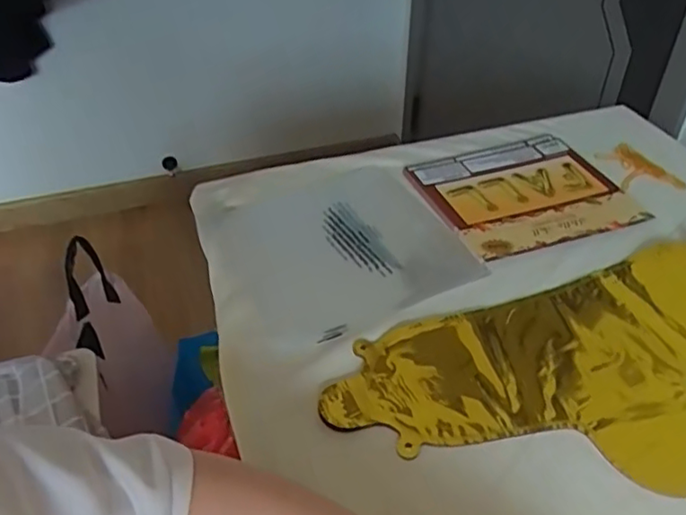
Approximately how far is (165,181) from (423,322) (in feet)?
5.181

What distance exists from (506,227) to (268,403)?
0.985 feet

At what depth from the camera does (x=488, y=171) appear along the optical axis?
69.6 cm

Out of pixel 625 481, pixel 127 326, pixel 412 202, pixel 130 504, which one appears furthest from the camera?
pixel 127 326

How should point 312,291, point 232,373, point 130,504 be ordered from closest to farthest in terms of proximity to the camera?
1. point 130,504
2. point 232,373
3. point 312,291

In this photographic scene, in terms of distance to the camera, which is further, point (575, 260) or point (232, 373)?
point (575, 260)

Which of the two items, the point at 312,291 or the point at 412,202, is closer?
the point at 312,291

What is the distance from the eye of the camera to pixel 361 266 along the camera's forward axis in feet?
1.899

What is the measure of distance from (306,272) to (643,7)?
0.825m

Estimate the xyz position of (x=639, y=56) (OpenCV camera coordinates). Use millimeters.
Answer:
(507, -343, 1062)

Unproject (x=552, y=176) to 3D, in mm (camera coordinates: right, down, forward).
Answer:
(229, -89, 680)

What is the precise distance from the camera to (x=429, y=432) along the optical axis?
0.438m

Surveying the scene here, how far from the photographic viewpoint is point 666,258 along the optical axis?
0.576 m

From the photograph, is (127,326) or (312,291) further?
(127,326)

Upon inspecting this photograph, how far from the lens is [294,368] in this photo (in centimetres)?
48.1

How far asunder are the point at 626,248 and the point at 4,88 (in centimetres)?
154.4

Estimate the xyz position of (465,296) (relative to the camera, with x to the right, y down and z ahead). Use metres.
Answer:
(0.108, 0.034, 0.545)

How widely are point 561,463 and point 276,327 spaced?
9.52 inches

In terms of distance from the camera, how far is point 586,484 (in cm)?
40.8

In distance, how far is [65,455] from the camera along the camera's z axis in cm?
30.7

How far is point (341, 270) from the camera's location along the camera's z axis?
575 millimetres

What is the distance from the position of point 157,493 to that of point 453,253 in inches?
13.92

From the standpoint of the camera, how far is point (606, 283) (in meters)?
0.564
